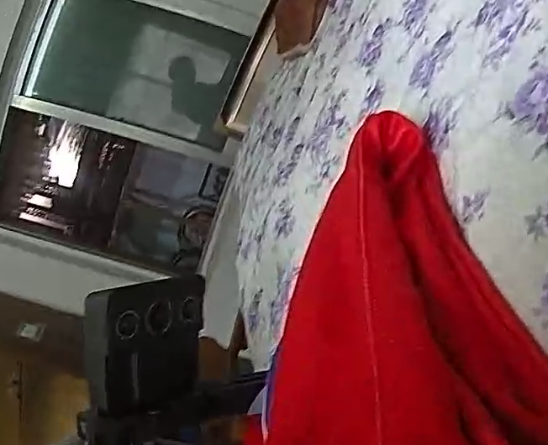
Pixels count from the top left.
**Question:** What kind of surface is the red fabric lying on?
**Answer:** It is lying on a pale cloth with a purple floral pattern.

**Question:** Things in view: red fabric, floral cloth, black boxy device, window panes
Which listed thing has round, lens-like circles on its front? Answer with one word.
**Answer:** Device

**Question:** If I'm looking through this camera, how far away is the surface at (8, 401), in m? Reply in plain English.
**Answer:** Looks like 1.88 meters.

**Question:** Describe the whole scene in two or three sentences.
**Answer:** The view is tilted sideways, with a piece of bright red fabric lying on a pale cloth printed with purple flowers. A black boxy device with round circles on its front is at the lower left. Behind it are window panes with reflections in the glass.

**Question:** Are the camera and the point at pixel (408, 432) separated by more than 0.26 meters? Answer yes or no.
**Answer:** no

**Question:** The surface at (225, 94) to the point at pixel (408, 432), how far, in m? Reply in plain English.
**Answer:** It comes to 2.17 meters.

